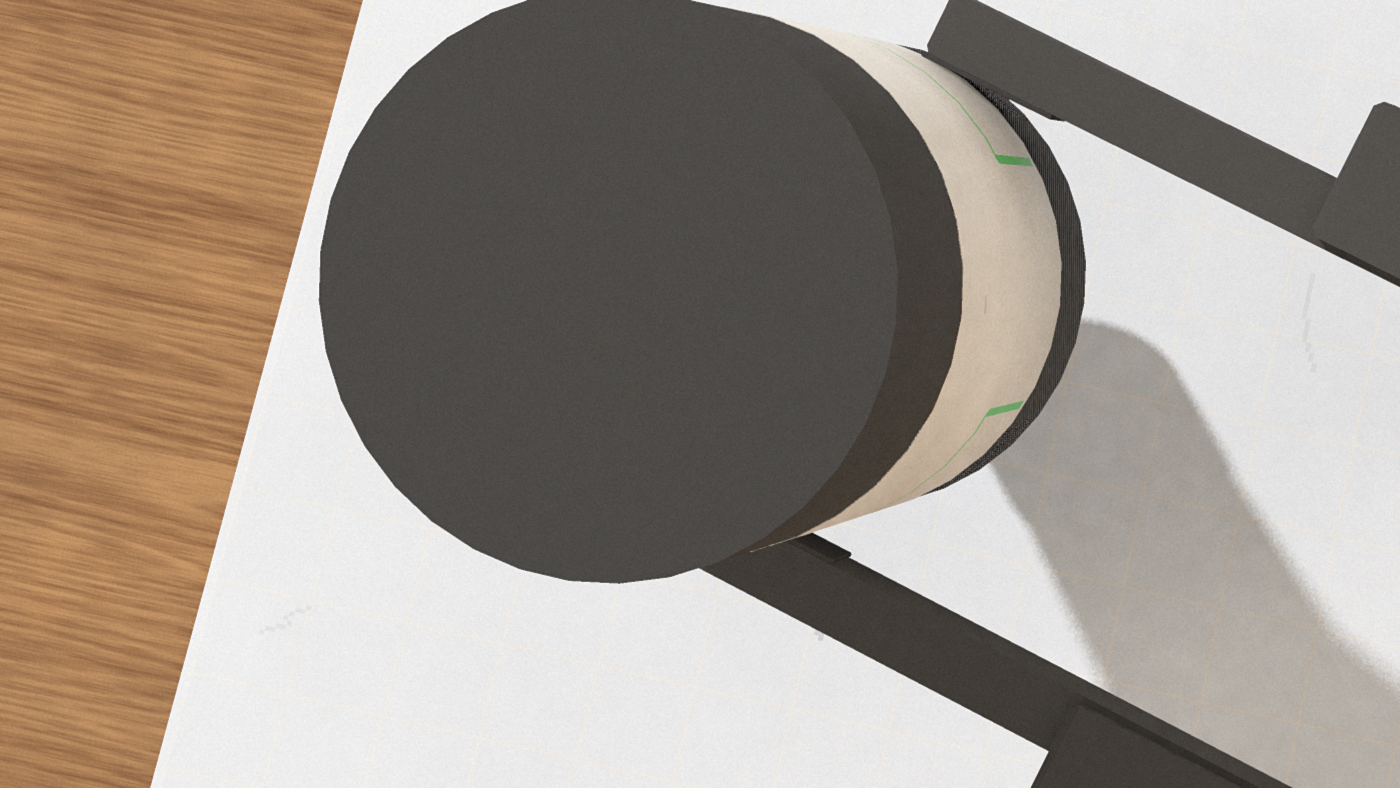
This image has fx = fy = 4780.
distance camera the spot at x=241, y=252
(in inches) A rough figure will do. From the viewpoint of this photo, the spot at x=241, y=252 is 63 inches away.
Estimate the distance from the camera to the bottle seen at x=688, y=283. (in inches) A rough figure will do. By my estimate, the bottle seen at x=688, y=283 is 19 inches from the camera.
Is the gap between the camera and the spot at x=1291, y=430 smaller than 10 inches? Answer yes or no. No.
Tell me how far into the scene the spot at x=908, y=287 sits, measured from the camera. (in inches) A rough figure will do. The distance from the camera to the spot at x=908, y=287 is 19 inches.
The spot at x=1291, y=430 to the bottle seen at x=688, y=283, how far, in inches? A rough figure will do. Measured point to point, the spot at x=1291, y=430 and the bottle seen at x=688, y=283 are 10 inches apart.
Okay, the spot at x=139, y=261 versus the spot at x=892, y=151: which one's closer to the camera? Of the spot at x=139, y=261 and the spot at x=892, y=151, the camera is closer to the spot at x=892, y=151.
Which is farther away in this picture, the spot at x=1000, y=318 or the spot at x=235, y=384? As for the spot at x=1000, y=318 and the spot at x=235, y=384, the farther away is the spot at x=235, y=384.
